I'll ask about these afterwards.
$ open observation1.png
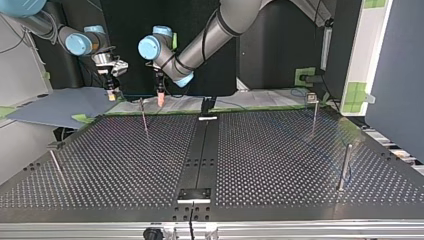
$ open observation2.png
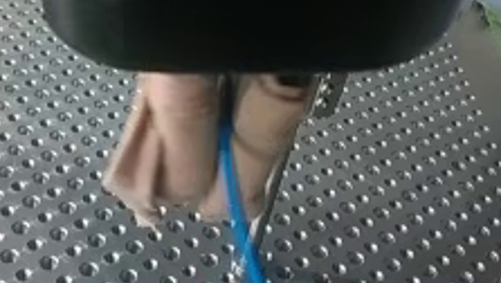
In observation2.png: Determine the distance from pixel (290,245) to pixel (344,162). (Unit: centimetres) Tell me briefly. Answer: Around 9.1 centimetres.
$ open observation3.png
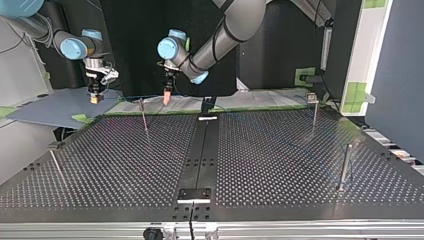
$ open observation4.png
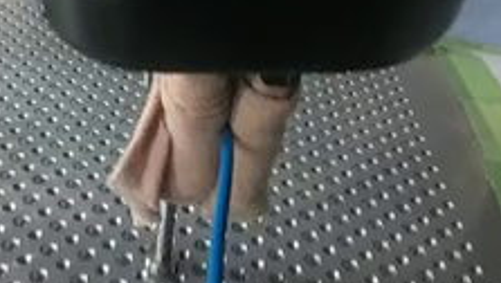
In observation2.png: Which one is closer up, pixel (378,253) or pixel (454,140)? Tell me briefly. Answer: Pixel (378,253), I think.
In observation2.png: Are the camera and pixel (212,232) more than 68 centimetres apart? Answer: No
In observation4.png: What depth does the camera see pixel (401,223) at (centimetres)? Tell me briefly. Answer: 41.7 centimetres from the camera.
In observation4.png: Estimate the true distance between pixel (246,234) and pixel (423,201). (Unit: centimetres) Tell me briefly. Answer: Best guess: 12.5 centimetres.
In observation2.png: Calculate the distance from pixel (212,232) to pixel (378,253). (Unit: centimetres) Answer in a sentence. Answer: The distance is about 9.3 centimetres.
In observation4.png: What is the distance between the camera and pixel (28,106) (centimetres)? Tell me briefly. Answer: Roughly 46.4 centimetres.
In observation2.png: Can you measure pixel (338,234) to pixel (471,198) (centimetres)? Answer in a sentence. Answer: That's roughly 10.3 centimetres.
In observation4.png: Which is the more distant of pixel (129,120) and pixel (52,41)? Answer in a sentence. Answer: Pixel (52,41) is further away.
